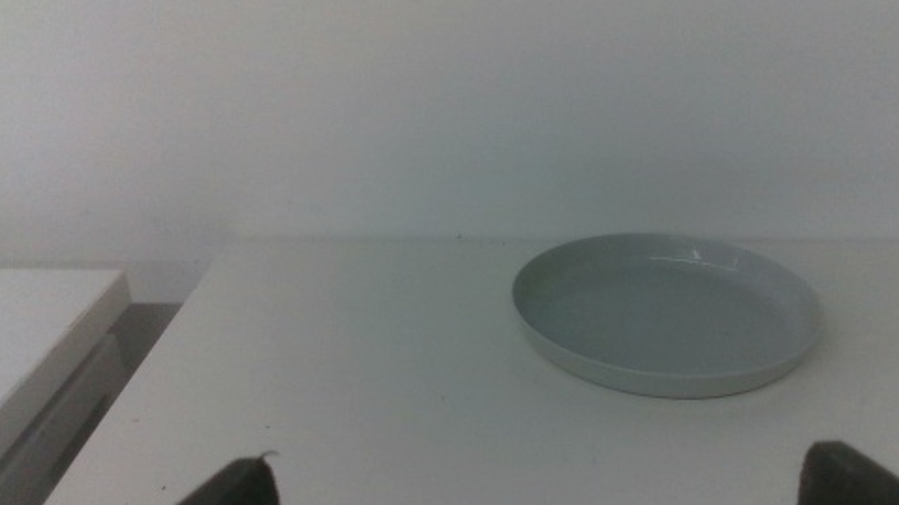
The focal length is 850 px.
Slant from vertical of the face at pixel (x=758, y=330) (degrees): 89
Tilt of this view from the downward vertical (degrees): 66
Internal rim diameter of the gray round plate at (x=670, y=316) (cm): 18
